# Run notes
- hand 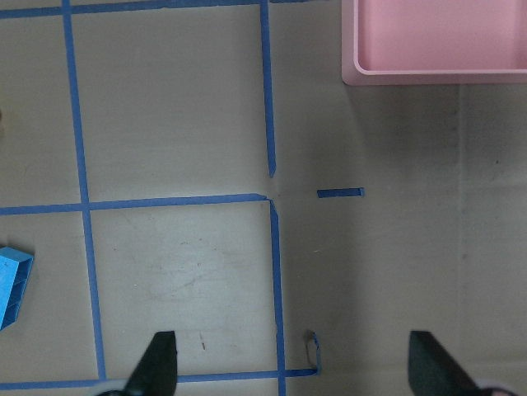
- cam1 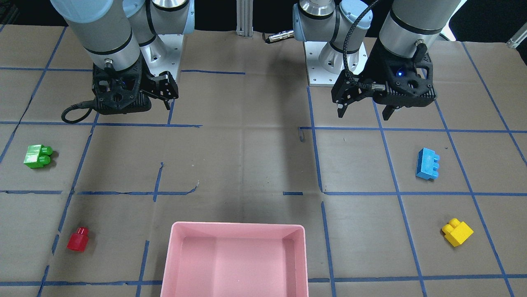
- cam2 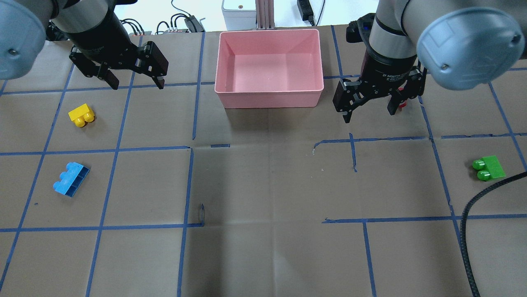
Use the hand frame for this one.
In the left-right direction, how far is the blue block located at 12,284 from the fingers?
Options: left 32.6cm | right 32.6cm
left 32.6cm
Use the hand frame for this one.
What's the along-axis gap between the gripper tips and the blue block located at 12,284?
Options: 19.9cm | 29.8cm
29.8cm
